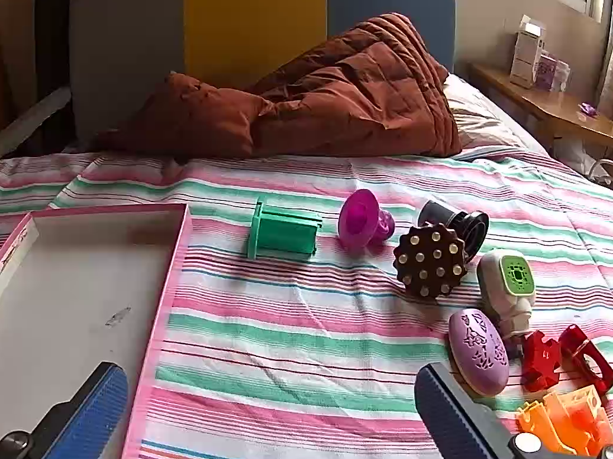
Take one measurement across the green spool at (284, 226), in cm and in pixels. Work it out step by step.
True size ≈ 4.7 cm
Edge pixels: (278, 257), (289, 208)
Size in the image = √((289 - 278)² + (257 - 208)²) = 50 px
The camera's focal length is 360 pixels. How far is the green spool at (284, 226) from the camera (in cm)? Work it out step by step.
Depth = focal length × true size / size in the image = 360 × 4.7 / 50 = 33.8 cm
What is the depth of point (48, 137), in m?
0.990
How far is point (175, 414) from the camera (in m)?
0.213
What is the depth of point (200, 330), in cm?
26.4
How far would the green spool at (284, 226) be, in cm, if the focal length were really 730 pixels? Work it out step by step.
Depth = focal length × true size / size in the image = 730 × 4.7 / 50 = 68.6 cm
